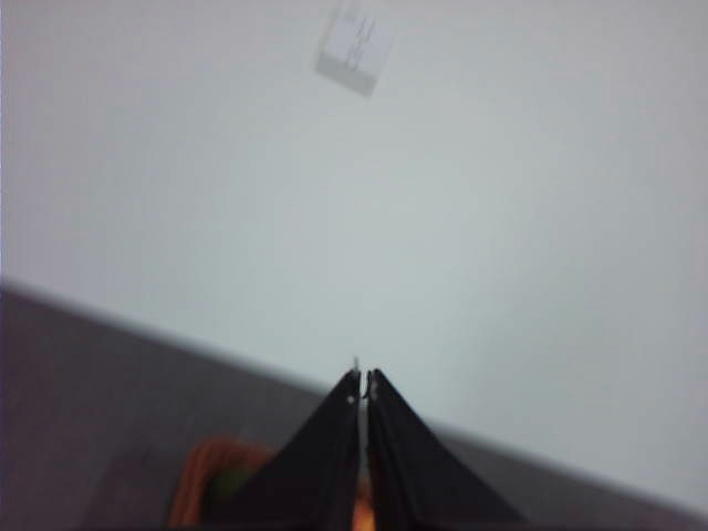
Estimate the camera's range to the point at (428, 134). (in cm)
About 72.3 centimetres from the camera.
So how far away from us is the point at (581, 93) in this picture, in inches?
That's 29.1 inches.
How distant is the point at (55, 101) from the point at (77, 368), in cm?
Approximately 33.9 centimetres.
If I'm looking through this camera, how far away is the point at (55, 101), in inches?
Estimated at 25.2 inches.
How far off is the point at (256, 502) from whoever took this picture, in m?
It's 0.073 metres away.
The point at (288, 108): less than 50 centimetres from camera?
No
